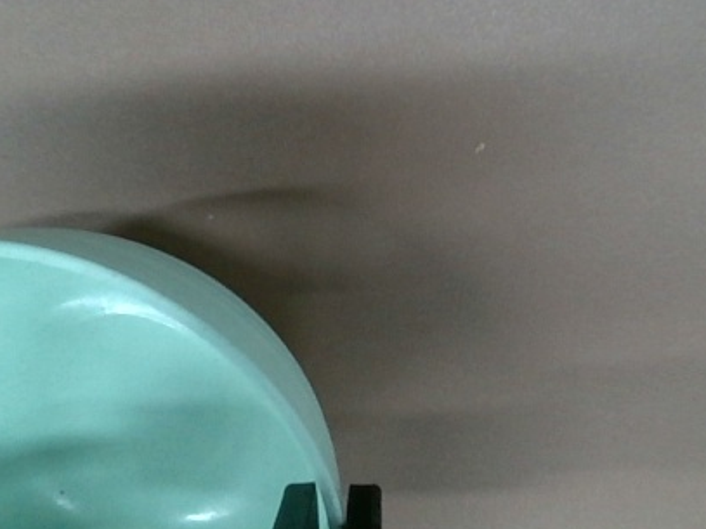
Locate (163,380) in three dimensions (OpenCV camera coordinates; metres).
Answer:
(-0.053, 0.033, 0.190)

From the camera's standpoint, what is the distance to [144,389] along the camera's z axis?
0.630ft

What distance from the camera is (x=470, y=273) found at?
0.558 ft

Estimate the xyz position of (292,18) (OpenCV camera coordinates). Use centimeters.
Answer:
(-1.4, -5.5, 15.2)

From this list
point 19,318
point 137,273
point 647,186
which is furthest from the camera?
point 19,318

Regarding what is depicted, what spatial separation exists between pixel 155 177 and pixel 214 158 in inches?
0.64

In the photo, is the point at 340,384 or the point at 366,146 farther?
the point at 340,384

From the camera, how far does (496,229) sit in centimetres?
16.5

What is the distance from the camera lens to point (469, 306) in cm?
17.3

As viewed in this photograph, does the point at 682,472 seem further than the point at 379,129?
Yes

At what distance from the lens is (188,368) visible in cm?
18.8

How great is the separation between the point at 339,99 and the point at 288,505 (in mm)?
93

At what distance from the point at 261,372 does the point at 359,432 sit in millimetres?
65

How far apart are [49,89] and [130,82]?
0.021 m

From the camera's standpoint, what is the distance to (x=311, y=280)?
6.92 inches

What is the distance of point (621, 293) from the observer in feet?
0.549

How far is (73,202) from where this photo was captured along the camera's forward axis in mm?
175
